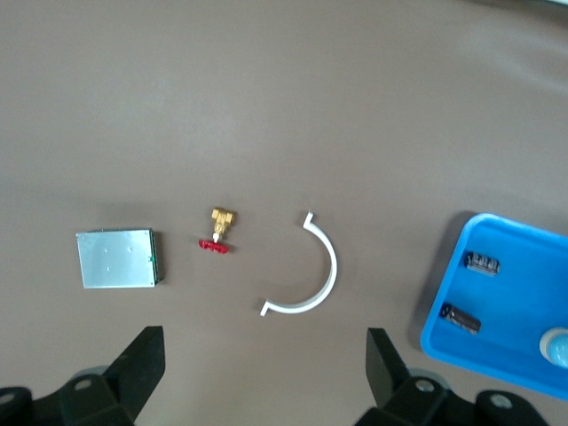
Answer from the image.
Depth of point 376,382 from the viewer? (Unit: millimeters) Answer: It's about 135 millimeters away.
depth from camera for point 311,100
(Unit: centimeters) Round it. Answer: It's 57 centimeters away.
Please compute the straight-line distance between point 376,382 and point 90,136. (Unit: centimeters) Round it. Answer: I get 63 centimeters.
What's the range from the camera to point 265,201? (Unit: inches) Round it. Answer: Estimated at 24 inches.
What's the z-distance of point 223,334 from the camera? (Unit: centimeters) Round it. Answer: 63 centimeters.
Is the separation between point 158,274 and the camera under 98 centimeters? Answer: yep
